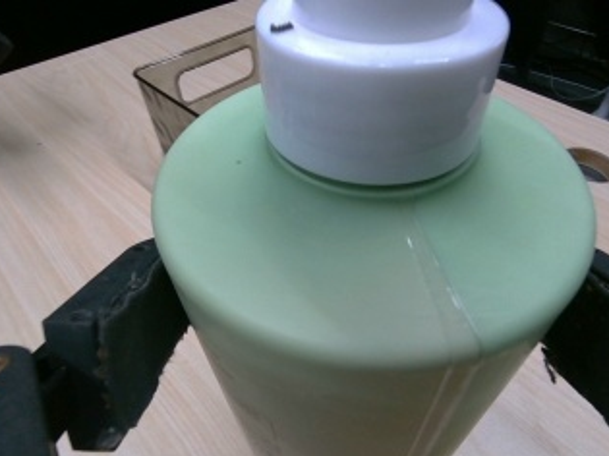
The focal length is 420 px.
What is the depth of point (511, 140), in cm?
7.9
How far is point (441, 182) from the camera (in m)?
0.066
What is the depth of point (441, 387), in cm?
5.8
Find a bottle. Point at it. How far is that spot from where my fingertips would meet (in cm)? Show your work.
Where the fingertips would meet: at (355, 263), depth ≈ 11.2 cm
Bottle: at (372, 203), depth ≈ 6.4 cm
Forward = object depth − fingertip depth = 6.4 − 11.2 = -4.8 cm
Right of the fingertips ≈ -0.1 cm
Down from the fingertips ≈ -1.3 cm
Straight-line distance = √(forward² + right² + down²) = √((-4.8)² + (-0.1)² + (-1.3)²) = 5.0 cm
